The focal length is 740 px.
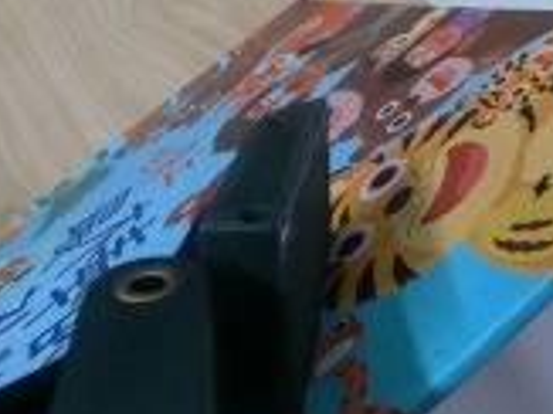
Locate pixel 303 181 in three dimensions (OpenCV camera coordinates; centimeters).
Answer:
(0.3, -0.3, 8.7)

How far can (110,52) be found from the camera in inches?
14.81

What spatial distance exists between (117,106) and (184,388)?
303 mm

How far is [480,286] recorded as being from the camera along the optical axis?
0.274 feet

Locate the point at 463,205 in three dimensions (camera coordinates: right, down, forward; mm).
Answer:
(26, 0, 100)

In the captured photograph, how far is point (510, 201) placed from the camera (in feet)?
0.299

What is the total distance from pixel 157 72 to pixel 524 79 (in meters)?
0.245

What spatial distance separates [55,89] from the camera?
379 mm

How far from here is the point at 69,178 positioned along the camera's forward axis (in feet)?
1.083

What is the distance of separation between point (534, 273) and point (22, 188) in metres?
0.305

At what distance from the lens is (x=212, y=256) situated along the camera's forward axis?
0.078 m

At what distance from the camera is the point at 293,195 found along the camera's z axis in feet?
0.270

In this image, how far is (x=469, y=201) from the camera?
99mm

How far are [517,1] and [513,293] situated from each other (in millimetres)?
228

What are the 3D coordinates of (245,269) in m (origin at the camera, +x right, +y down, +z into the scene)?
(-0.003, 0.006, 0.077)

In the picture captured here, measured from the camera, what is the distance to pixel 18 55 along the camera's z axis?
41.0cm
